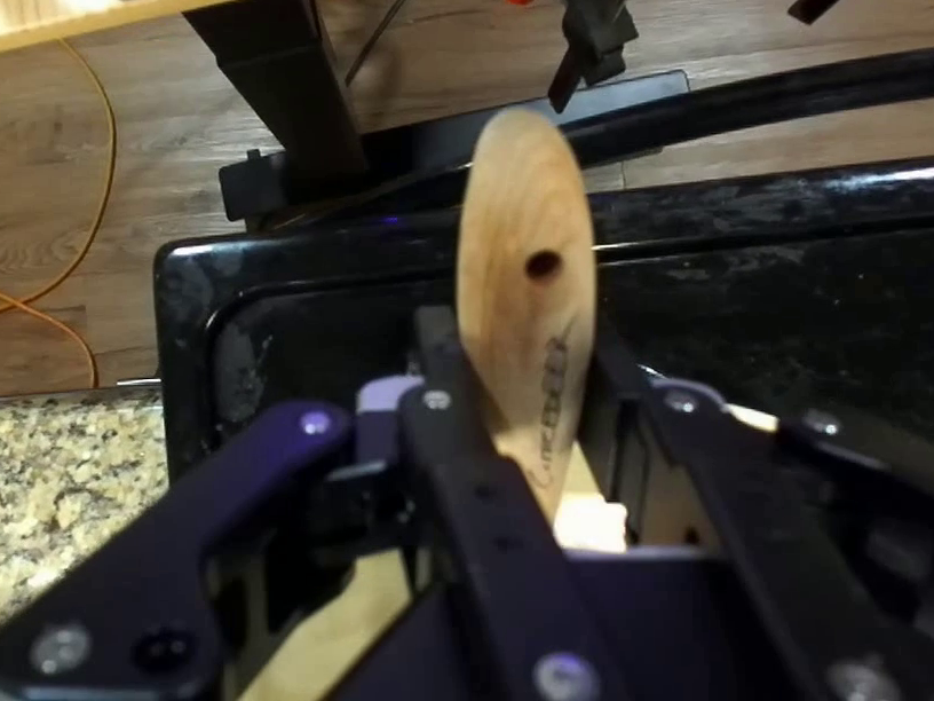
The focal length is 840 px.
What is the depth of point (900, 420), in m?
0.323
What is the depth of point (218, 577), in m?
0.094
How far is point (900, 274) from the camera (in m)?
0.325
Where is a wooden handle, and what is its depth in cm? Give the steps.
Pixel: (525, 258)
Endpoints: (458, 314), (594, 314)
Size in pixels = 594 - 458 = 136 px
True size ≈ 2.4 cm
Depth = focal length · true size / size in pixels = 840 · 2.4 / 136 = 14.8 cm
